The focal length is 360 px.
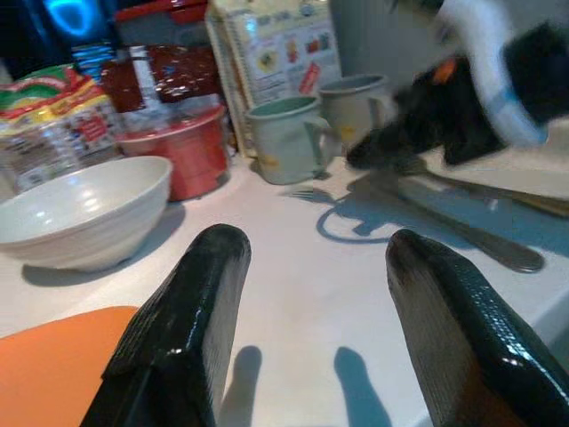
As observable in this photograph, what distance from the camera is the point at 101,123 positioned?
433 mm

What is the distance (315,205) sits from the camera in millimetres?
344

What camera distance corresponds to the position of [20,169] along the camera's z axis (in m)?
0.401

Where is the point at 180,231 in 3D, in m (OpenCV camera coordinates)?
(-0.104, 0.018, 0.353)

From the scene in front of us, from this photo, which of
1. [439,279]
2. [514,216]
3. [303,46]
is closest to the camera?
[439,279]

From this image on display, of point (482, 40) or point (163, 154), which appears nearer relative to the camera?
point (482, 40)

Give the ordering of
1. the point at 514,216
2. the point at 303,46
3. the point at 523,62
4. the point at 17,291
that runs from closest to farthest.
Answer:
the point at 523,62 < the point at 514,216 < the point at 17,291 < the point at 303,46

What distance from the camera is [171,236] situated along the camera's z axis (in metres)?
0.347

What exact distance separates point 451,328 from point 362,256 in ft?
0.643

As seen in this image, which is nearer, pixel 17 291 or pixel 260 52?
pixel 17 291

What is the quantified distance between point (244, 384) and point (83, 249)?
167 mm

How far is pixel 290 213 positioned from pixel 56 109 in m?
0.308

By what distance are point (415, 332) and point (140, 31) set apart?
0.549m

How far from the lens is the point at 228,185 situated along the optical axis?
1.416ft

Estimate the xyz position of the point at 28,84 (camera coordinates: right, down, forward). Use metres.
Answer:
(-0.339, -0.169, 0.470)

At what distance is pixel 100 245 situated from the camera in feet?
0.907

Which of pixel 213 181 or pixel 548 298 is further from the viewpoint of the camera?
pixel 213 181

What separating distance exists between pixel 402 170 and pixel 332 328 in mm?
211

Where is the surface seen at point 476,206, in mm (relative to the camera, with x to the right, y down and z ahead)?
(148, -5, 284)

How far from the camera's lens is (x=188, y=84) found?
46.3 cm

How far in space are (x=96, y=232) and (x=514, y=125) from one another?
0.270 m

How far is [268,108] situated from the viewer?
421 mm

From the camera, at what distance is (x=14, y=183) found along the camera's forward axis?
0.404 metres
